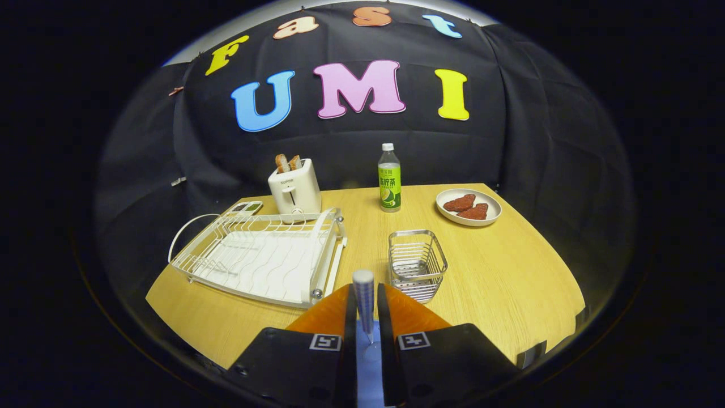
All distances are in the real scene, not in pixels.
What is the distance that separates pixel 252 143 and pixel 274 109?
0.190 metres

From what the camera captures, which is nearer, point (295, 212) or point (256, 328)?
point (256, 328)

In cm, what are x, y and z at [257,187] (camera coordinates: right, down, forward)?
(-50.7, -12.9, 74.7)

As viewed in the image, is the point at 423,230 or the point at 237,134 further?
the point at 237,134

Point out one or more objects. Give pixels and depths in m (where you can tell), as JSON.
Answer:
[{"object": "blue plate", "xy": [369, 362]}, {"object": "table", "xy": [510, 272], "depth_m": 0.256}]

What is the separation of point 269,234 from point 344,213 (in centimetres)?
22.0

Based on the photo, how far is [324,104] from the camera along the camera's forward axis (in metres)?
0.574

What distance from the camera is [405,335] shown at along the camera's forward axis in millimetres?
66

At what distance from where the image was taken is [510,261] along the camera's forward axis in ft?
0.918

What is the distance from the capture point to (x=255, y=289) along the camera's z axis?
0.918ft

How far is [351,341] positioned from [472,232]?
408mm

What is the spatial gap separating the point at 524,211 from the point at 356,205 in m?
0.821

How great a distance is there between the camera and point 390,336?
7.2cm

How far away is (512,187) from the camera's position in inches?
28.80

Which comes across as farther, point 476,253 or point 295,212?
point 295,212

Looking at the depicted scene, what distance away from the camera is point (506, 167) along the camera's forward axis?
0.742 metres

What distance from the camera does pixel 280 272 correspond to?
324 mm

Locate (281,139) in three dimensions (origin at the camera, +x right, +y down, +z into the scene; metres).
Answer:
(-0.344, -0.328, 0.631)
